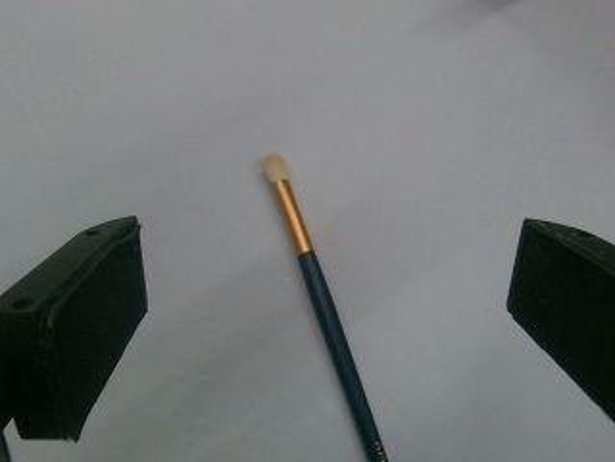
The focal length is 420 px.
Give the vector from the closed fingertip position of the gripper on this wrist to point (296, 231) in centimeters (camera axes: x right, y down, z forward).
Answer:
(-0.8, -0.6, 5.5)

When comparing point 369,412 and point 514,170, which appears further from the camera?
point 514,170

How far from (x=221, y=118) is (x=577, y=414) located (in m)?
0.19

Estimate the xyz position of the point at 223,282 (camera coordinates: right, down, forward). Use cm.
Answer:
(-3.3, 2.0, 16.3)

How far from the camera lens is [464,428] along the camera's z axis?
0.497 ft

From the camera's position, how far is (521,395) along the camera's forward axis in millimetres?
159

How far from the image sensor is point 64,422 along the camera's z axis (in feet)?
0.21

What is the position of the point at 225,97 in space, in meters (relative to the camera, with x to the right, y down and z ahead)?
(-0.040, -0.065, 0.201)

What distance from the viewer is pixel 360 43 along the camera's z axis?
0.744 feet

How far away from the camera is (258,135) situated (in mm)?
194

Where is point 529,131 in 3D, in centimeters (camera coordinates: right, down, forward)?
(11.1, -5.0, 21.4)

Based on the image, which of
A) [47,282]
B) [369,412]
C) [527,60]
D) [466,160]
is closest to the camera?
[47,282]

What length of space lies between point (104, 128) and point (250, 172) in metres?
0.07

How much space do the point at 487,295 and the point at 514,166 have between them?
69 mm

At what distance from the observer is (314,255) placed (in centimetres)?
16.5

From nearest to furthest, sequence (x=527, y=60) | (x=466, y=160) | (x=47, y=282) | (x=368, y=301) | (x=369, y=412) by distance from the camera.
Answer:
(x=47, y=282) → (x=369, y=412) → (x=368, y=301) → (x=466, y=160) → (x=527, y=60)

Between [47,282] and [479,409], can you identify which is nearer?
[47,282]

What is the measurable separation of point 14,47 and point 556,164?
274mm

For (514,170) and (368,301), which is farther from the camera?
(514,170)

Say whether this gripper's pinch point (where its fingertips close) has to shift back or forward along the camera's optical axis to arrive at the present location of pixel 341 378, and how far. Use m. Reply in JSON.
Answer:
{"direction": "forward", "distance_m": 0.037}

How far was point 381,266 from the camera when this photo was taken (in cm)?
17.4

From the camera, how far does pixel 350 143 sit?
0.20m

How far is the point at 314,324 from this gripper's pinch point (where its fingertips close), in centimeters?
5.6

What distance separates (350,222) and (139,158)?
98 mm

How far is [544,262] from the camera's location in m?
0.09

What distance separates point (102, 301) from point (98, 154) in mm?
125

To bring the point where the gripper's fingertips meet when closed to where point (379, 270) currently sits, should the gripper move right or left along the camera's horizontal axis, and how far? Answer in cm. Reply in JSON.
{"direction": "right", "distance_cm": 2.5}
